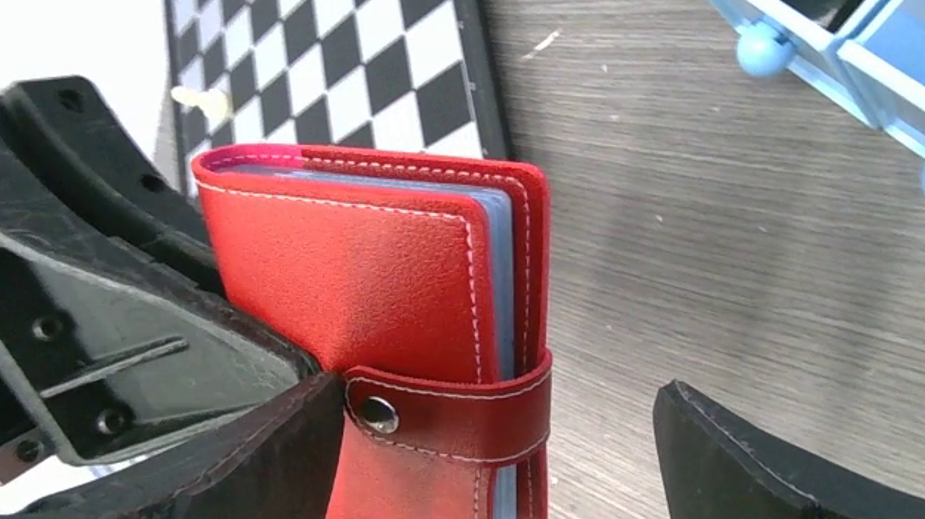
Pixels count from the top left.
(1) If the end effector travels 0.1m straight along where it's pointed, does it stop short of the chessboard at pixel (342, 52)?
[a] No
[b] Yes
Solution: b
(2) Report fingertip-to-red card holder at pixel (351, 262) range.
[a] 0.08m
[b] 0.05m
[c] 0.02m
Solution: b
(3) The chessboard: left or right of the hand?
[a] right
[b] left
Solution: b
